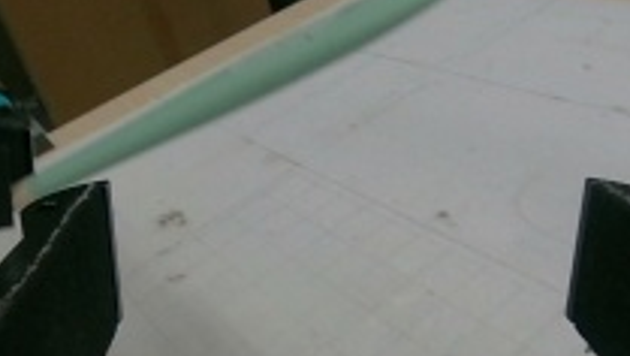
Question: In three-dimensional space, how far apart are the spot at pixel column 342, row 37 and the green handle at column 242, row 92? Answer in centimetres. A rough figure will do.
Answer: roughly 10 cm

Question: Let me check the distance from the spot at pixel column 88, row 270 to the spot at pixel column 149, row 167. Answer in centimetres. A rough figure will do.
Answer: roughly 37 cm

Question: Which is the closer of the two, the spot at pixel column 149, row 167 or the spot at pixel column 447, row 4?
Answer: the spot at pixel column 149, row 167

